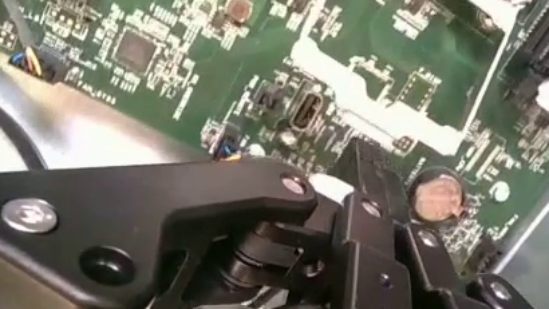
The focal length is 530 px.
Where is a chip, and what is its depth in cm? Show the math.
Position in the image: (135, 51)
Endpoints: (127, 67), (142, 37)
Apparent size = sqrt((142 - 127)**2 + (67 - 37)**2) = 34 px
Physical size ~ 1.1 cm
Distance = focal length * physical size / apparent size = 530 * 1.1 / 34 = 17.1 cm
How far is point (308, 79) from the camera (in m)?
0.189
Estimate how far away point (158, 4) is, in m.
0.172
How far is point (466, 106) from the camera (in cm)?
20.0
